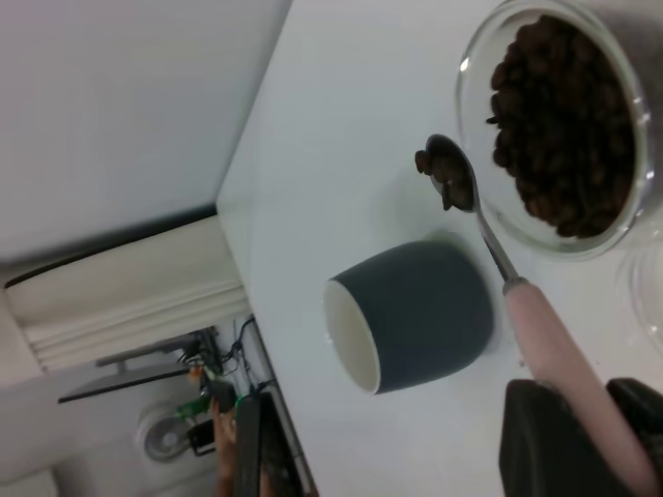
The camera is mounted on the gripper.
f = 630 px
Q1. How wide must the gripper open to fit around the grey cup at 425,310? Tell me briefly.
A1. Close to 110 millimetres.

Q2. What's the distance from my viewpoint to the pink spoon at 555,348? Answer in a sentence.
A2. It's roughly 122 millimetres from the lens.

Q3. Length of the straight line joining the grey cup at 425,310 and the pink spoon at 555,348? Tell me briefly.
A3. 257 millimetres or so.

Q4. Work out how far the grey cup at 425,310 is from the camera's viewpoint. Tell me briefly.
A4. Estimated at 377 millimetres.

